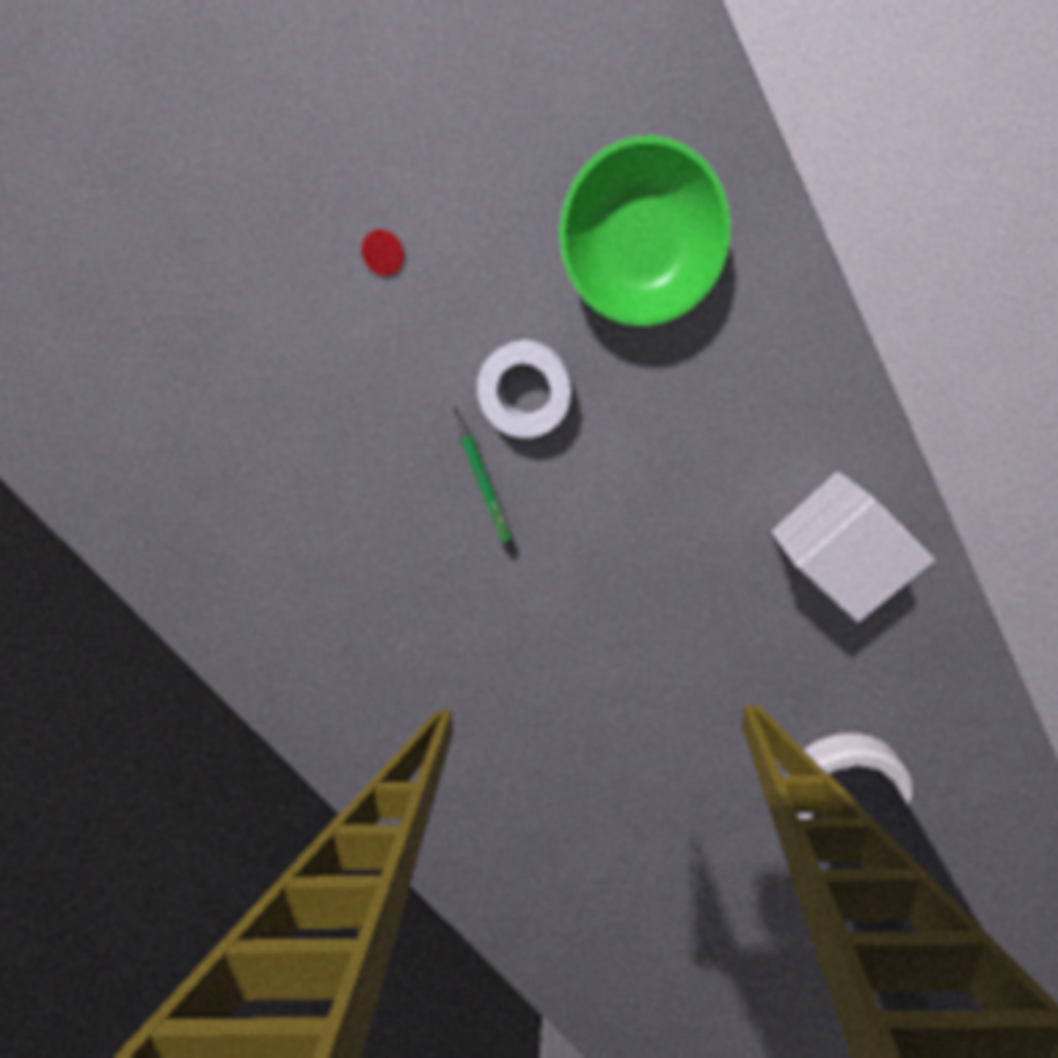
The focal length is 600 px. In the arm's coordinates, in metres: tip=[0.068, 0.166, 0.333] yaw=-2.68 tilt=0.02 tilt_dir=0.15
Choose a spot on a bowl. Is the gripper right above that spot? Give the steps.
Bowl: at (646, 230)
Going straight down, the gripper lands at: (599, 436)
Offset right in the picture: about 0.026 m
Offset up in the picture: about 0.115 m
Picture right, in the arm's axes = (cos(yaw), sin(yaw)) = (cos(-2.68), sin(-2.68)) = (-0.895, -0.445)
Picture up, in the arm's axes = (-sin(yaw), cos(yaw)) = (0.445, -0.895)
Move = offset right * picture right + offset up * picture up = 0.026 * (-0.895, -0.445) + 0.115 * (0.445, -0.895) = (0.028, -0.114) m
Goal = tip + move = (0.068, 0.166) + (0.028, -0.114) = (0.096, 0.052) m
Distance to move = sqrt(0.028^2 + (-0.114)^2) = 0.117 m
Lined up (within 0.02 m)? 0.117 >= 0.02, so no
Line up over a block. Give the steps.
Block: at (852, 546)
Going straight down, the gripper lands at: (599, 436)
Offset right in the picture: about 0.142 m
Offset up in the picture: about -0.054 m
Picture right, in the arm's axes = (cos(yaw), sin(yaw)) = (cos(-2.68), sin(-2.68)) = (-0.895, -0.445)
Picture up, in the arm's axes = (-sin(yaw), cos(yaw)) = (0.445, -0.895)
Move = offset right * picture right + offset up * picture up = 0.142 * (-0.895, -0.445) + (-0.054) * (0.445, -0.895) = (-0.151, -0.015) m
Goal = tip + move = (0.068, 0.166) + (-0.151, -0.015) = (-0.083, 0.151) m
Distance to move = sqrt((-0.151)^2 + (-0.015)^2) = 0.152 m
Lined up before the move (within 0.02 m)? 0.152 >= 0.02, so no
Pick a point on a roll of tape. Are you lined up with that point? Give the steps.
Roll of tape: at (516, 417)
Going straight down, the gripper lands at: (599, 436)
Offset right in the picture: about -0.049 m
Offset up in the picture: about 0.016 m
Picture right, in the arm's axes = (cos(yaw), sin(yaw)) = (cos(-2.68), sin(-2.68)) = (-0.895, -0.445)
Picture up, in the arm's axes = (-sin(yaw), cos(yaw)) = (0.445, -0.895)
Move = offset right * picture right + offset up * picture up = -0.049 * (-0.895, -0.445) + 0.016 * (0.445, -0.895) = (0.051, 0.007) m
Goal = tip + move = (0.068, 0.166) + (0.051, 0.007) = (0.119, 0.173) m
Distance to move = sqrt(0.051^2 + 0.007^2) = 0.051 m
Lined up (within 0.02 m)? 0.051 >= 0.02, so no
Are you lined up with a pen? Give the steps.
Pen: at (486, 486)
Going straight down, the gripper lands at: (599, 436)
Offset right in the picture: about -0.073 m
Offset up in the picture: about -0.030 m
Picture right, in the arm's axes = (cos(yaw), sin(yaw)) = (cos(-2.68), sin(-2.68)) = (-0.895, -0.445)
Picture up, in the arm's axes = (-sin(yaw), cos(yaw)) = (0.445, -0.895)
Move = offset right * picture right + offset up * picture up = -0.073 * (-0.895, -0.445) + (-0.030) * (0.445, -0.895) = (0.052, 0.059) m
Goal = tip + move = (0.068, 0.166) + (0.052, 0.059) = (0.120, 0.225) m
Distance to move = sqrt(0.052^2 + 0.059^2) = 0.079 m
Lined up (within 0.02 m)? 0.079 >= 0.02, so no
